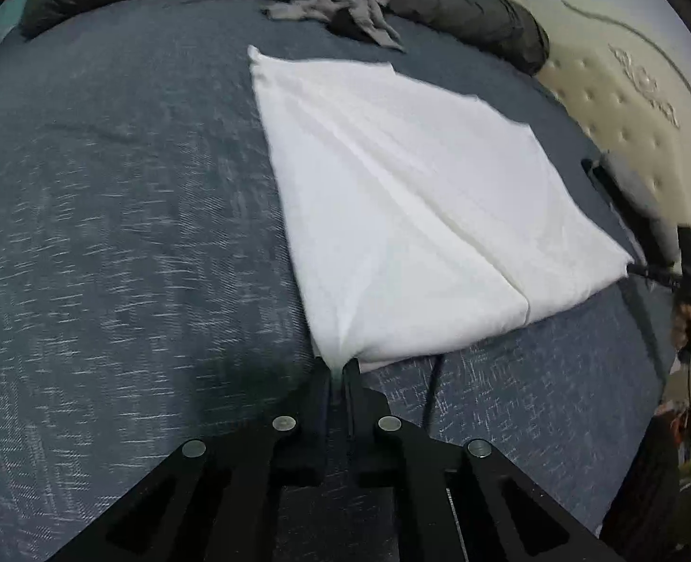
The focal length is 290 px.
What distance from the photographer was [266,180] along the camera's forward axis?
0.587ft

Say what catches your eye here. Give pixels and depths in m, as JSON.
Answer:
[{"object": "white garment", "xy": [408, 211], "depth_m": 0.196}]

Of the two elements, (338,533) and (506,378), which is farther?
(506,378)

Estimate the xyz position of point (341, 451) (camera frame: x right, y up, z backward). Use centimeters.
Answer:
(-0.1, -8.1, -12.5)

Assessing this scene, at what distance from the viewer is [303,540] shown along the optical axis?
0.10 metres

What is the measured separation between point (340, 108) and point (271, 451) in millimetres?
255

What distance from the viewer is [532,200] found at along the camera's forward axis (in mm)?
289

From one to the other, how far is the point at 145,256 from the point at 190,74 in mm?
207

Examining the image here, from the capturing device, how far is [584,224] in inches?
13.35

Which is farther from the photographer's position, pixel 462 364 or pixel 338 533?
pixel 462 364

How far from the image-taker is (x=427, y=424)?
0.483ft

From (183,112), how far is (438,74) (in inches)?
17.65

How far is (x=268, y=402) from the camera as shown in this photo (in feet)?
0.41

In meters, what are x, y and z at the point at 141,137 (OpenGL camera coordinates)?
(-0.147, 0.107, -0.160)

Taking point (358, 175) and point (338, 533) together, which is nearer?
point (338, 533)

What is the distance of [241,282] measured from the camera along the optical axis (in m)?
0.15

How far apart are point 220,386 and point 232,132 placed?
0.17 m

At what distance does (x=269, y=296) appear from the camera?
0.490 ft
